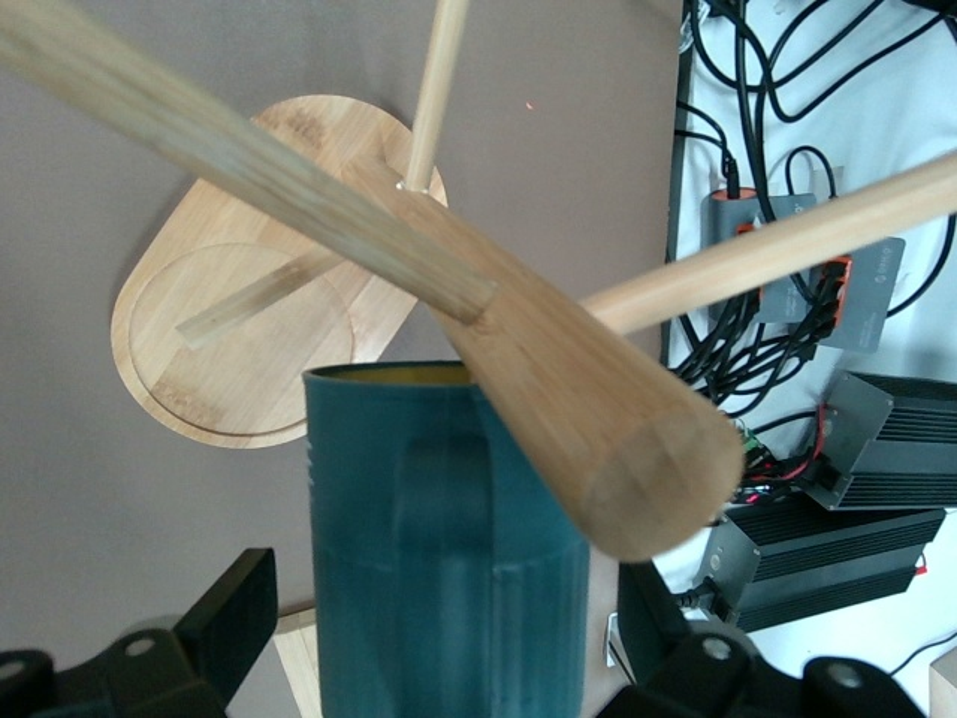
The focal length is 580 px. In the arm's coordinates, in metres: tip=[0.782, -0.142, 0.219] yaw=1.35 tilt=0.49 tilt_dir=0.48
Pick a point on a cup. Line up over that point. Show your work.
Cup: at (432, 524)
Going straight down, the gripper lands at: (349, 325)
Offset right in the picture: about -0.009 m, ignoring height (the point only appears right of the landing spot because of the viewpoint)
Offset up in the picture: about 0.049 m, ignoring height (the point only appears below the landing spot because of the viewpoint)
Picture right, in the arm's axes = (cos(yaw), sin(yaw)) = (cos(1.35), sin(1.35)) = (0.219, 0.976)
Picture up, in the arm's axes = (-sin(yaw), cos(yaw)) = (-0.976, 0.219)
Move = offset right * picture right + offset up * picture up = -0.009 * (0.219, 0.976) + 0.049 * (-0.976, 0.219) = (-0.050, 0.002) m
Target = tip + move = (0.782, -0.142) + (-0.050, 0.002) = (0.732, -0.140) m
Distance to move = sqrt((-0.050)^2 + 0.002^2) = 0.050 m
Already lined up (within 0.02 m)? 0.050 >= 0.02, so no
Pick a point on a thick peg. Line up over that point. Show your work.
Thick peg: at (568, 403)
Going straight down, the gripper lands at: (349, 325)
Offset right in the picture: about 0.005 m
Offset up in the picture: about 0.088 m, ignoring height (the point only appears below the landing spot because of the viewpoint)
Picture right, in the arm's axes = (cos(yaw), sin(yaw)) = (cos(1.35), sin(1.35)) = (0.219, 0.976)
Picture up, in the arm's axes = (-sin(yaw), cos(yaw)) = (-0.976, 0.219)
Move = offset right * picture right + offset up * picture up = 0.005 * (0.219, 0.976) + 0.088 * (-0.976, 0.219) = (-0.085, 0.024) m
Target = tip + move = (0.782, -0.142) + (-0.085, 0.024) = (0.697, -0.118) m
Distance to move = sqrt((-0.085)^2 + 0.024^2) = 0.088 m
Already lined up (within 0.02 m)? 0.088 >= 0.02, so no
